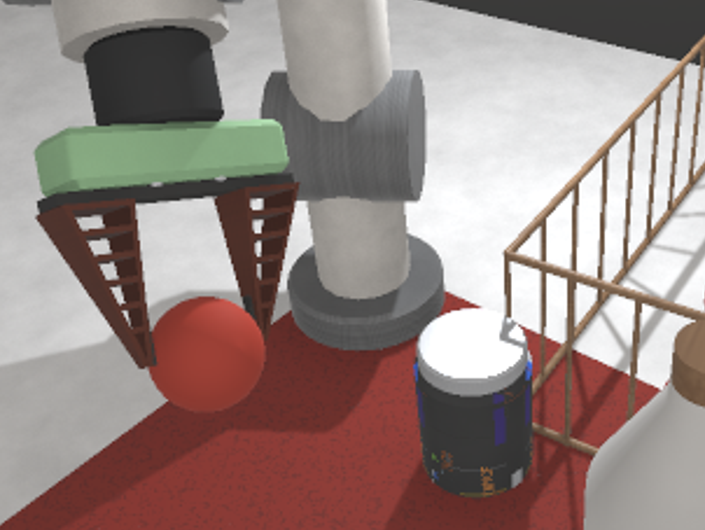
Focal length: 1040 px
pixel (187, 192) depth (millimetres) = 488
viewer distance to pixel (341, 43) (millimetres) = 716
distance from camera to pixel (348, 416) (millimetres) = 789
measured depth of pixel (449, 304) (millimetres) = 881
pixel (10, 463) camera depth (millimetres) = 792
